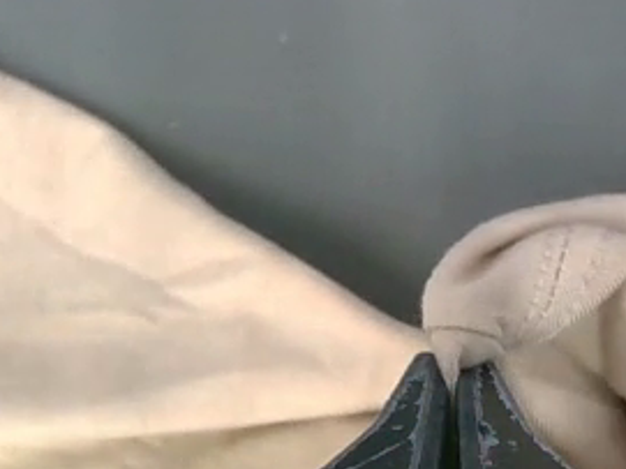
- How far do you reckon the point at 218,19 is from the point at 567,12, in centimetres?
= 9.5
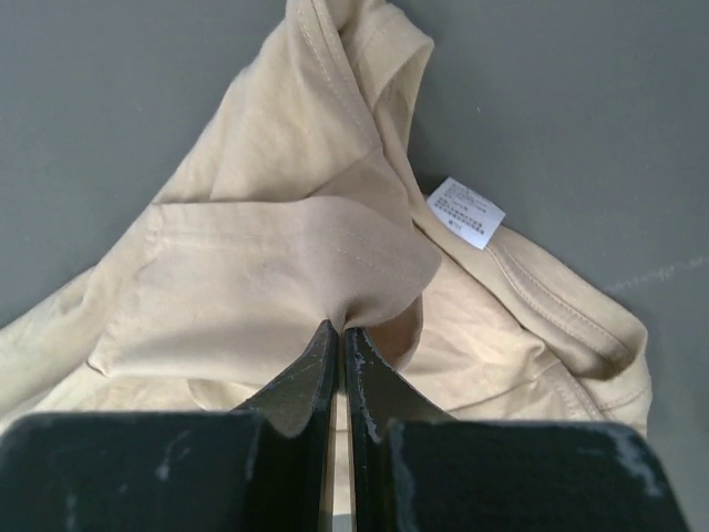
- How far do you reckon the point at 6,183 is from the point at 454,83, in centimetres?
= 30.1
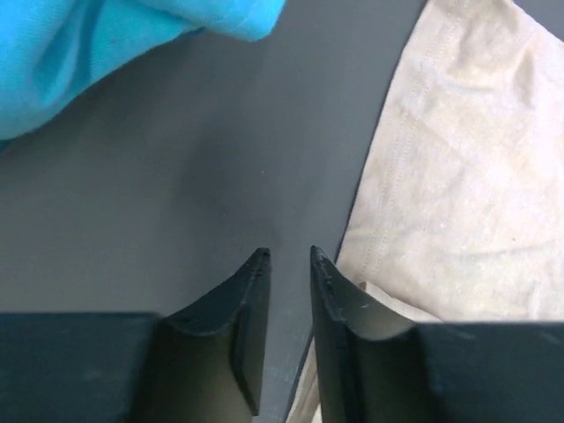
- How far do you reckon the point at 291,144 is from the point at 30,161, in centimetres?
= 12.7
